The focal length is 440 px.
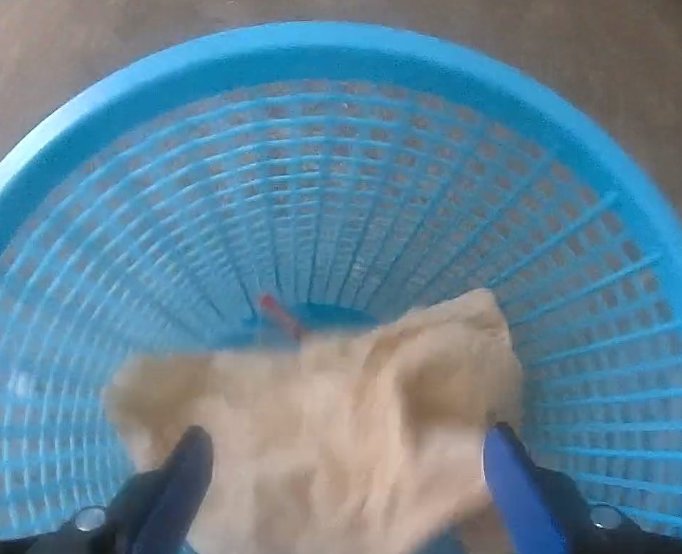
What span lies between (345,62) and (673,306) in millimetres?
122

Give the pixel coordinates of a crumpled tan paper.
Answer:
(334,438)

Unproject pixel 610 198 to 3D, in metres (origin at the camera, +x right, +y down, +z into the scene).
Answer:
(0.081, -0.026, 0.114)

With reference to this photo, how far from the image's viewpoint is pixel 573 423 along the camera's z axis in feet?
0.532

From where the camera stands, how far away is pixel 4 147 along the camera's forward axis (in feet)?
0.959

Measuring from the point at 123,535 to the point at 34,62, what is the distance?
45.3 centimetres

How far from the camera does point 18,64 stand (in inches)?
12.45

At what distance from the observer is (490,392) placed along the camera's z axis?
148 millimetres

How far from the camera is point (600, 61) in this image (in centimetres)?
41.5

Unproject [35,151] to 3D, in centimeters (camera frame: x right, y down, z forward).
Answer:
(-7.2, -3.2, 8.3)

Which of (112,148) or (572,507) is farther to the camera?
(112,148)

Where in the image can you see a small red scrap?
(284, 320)

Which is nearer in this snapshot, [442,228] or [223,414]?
[223,414]

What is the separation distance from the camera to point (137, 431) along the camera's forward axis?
0.475ft

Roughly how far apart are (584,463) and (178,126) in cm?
19.6

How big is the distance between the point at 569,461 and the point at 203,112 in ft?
0.635

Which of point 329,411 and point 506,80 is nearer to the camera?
point 506,80

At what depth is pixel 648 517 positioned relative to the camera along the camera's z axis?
0.360ft

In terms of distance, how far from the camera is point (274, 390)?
15.5 cm

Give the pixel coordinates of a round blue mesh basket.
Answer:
(76, 237)
